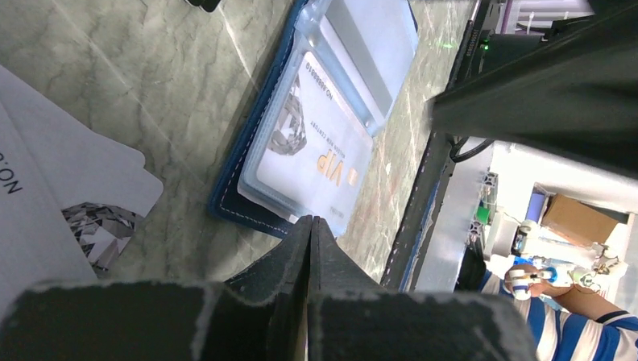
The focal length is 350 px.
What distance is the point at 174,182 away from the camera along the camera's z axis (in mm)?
111

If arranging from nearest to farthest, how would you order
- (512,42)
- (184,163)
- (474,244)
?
(184,163) < (512,42) < (474,244)

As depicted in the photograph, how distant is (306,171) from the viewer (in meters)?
0.152

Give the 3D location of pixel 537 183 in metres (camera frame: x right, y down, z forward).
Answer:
(1.415, 0.019, 2.200)

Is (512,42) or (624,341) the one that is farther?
(624,341)

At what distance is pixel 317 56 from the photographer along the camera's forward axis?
142 mm

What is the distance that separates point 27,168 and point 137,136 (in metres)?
0.026

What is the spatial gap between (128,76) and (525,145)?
0.119 metres

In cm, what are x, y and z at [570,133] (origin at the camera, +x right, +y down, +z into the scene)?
(7.8, -1.5, 10.6)

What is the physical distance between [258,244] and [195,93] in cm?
7.1

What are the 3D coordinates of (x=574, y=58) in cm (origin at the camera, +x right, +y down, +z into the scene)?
(6.3, -3.0, 8.3)

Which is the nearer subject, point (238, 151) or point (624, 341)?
point (238, 151)

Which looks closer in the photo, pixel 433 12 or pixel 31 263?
pixel 31 263

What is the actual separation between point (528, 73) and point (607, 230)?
2.605 m

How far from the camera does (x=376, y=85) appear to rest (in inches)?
7.45

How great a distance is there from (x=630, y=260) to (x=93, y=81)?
9.564 ft

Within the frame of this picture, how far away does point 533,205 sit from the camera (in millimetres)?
2273

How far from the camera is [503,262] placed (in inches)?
43.03

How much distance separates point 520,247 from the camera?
0.999 metres

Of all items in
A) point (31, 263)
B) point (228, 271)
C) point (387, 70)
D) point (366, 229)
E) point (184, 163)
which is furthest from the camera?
point (366, 229)

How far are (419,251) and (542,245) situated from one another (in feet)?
2.782

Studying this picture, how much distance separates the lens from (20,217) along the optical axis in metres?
0.077

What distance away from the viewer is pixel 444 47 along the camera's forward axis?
31.1cm
